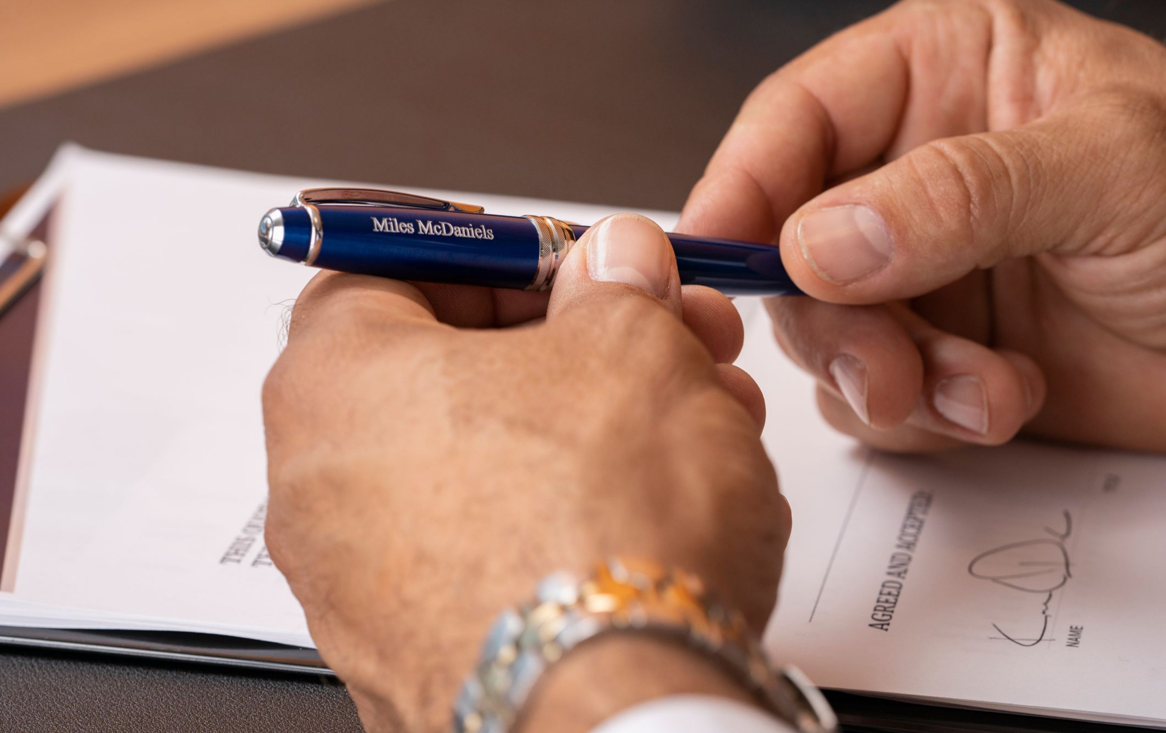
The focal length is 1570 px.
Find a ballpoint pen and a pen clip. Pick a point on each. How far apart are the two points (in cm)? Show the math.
Ballpoint pen: pixel (478, 244), depth: about 32.9 cm
Pen clip: pixel (378, 200), depth: about 33.0 cm
Gap in the image plane: about 2.3 cm
Depth gap = 33.0 - 32.9 = 0.1 cm
Total distance = sqrt(gap in the image plane^2 + depth gap^2) = sqrt(2.3^2 + 0.1^2) = 2.3 cm
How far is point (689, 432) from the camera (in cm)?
27.5
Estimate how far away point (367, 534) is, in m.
0.276
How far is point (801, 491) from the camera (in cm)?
40.1
